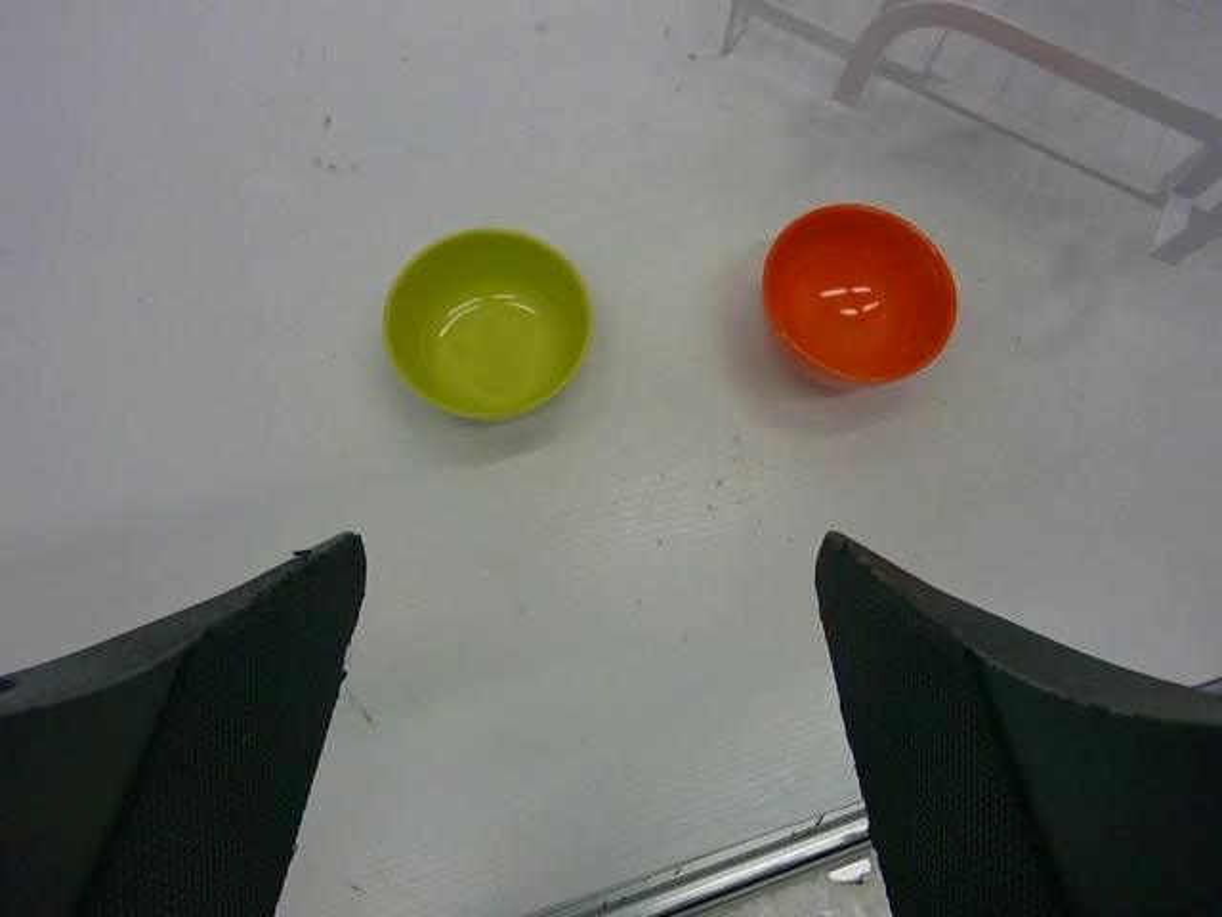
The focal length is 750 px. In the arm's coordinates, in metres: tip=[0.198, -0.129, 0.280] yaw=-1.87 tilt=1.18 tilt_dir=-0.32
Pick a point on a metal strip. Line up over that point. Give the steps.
Metal strip: pixel (745, 870)
Where the gripper would land: (576, 673)
Offset right in the picture ≈ 0.089 m
Offset up in the picture ≈ -0.097 m
Picture right, in the arm's axes = (cos(yaw), sin(yaw)) = (cos(-1.87), sin(-1.87)) = (-0.295, -0.956)
Picture up, in the arm's axes = (-sin(yaw), cos(yaw)) = (0.956, -0.295)
Move = offset right × picture right + offset up × picture up = 0.089 × (-0.295, -0.956) + (-0.097) × (0.956, -0.295) = (-0.119, -0.056) m
Goal = tip + move = (0.198, -0.129) + (-0.119, -0.056) = (0.079, -0.185) m
Length of the move = √((-0.119)² + (-0.056)²) = 0.132 m
Lined up already (within 0.02 m)? 0.132 ≥ 0.02, so no
